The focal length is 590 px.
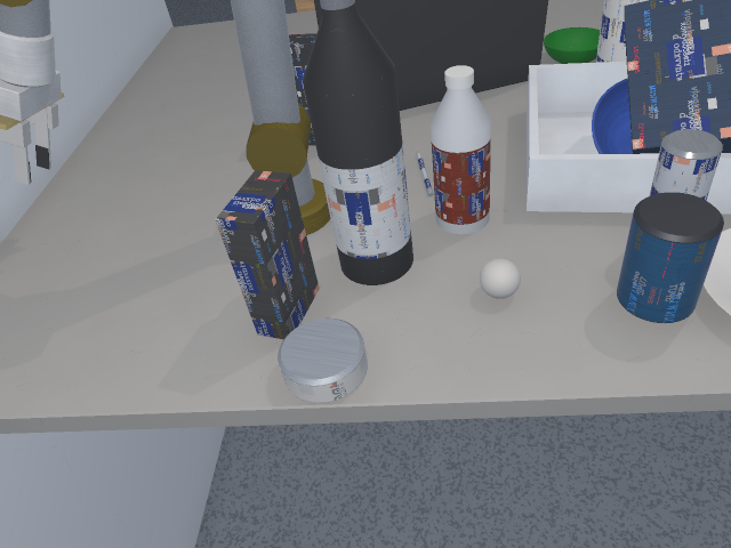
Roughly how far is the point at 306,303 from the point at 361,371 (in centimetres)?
12.4

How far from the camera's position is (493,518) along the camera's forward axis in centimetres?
136.6

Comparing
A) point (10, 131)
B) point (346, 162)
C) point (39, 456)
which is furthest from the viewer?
point (39, 456)

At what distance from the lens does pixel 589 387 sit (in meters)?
0.540

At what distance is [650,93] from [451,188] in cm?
25.5

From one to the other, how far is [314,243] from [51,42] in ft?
1.205

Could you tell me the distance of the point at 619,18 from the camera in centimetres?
86.2

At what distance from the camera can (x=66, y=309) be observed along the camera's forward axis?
0.714 metres

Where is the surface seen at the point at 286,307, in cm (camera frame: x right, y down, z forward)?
(-8.1, 3.5, 60.7)

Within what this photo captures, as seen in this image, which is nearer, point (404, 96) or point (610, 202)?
point (610, 202)

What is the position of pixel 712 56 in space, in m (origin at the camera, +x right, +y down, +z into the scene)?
(0.390, -0.245, 0.667)

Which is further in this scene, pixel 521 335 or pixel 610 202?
pixel 610 202

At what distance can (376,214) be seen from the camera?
2.005 feet

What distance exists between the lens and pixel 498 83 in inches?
39.09

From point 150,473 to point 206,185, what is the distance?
66.8 centimetres

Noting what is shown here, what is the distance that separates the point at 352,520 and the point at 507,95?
101.4cm

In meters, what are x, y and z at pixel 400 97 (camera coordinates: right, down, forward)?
(0.057, -0.287, 0.964)

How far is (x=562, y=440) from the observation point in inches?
58.68

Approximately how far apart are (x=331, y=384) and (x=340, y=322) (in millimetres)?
72

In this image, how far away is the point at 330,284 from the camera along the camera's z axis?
0.688m

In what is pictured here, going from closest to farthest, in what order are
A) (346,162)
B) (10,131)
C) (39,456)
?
(346,162)
(10,131)
(39,456)

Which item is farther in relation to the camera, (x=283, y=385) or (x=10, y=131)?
(x=10, y=131)

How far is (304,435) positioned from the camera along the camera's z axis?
1.597 meters
